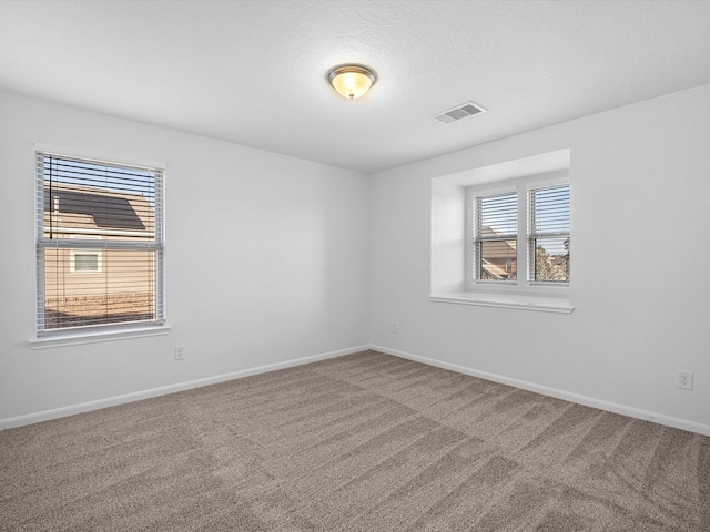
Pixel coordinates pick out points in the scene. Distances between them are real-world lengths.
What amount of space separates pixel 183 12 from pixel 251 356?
10.8 feet

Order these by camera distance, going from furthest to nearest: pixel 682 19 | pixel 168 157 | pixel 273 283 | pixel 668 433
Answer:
pixel 273 283 → pixel 168 157 → pixel 668 433 → pixel 682 19

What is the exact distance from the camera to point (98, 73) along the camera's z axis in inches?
99.8

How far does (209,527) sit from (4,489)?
51.0 inches

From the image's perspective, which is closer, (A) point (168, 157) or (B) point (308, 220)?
(A) point (168, 157)

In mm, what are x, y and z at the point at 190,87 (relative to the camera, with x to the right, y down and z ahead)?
(-1216, -1323, 2721)

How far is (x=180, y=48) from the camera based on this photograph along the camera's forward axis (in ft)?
7.32

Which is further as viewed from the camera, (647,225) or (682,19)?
(647,225)

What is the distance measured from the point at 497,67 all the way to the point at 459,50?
14.0 inches

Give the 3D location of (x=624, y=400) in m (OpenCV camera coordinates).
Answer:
(2.23, 1.12, 3.05)

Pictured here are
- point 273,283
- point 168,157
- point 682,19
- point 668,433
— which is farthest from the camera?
point 273,283

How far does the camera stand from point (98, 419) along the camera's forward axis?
2.98 meters

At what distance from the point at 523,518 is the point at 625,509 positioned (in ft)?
1.82

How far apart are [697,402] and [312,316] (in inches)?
146

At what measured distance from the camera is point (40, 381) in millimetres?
2959

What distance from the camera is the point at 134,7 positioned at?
73.9 inches

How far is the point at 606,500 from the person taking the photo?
1.96m

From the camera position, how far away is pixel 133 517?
1844 mm

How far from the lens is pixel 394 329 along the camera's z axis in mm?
5070

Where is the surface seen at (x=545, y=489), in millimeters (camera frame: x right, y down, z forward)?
(1061, 1246, 2055)

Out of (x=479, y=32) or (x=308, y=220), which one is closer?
(x=479, y=32)

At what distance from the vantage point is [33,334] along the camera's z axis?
9.62ft

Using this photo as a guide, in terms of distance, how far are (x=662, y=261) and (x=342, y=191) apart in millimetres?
3528
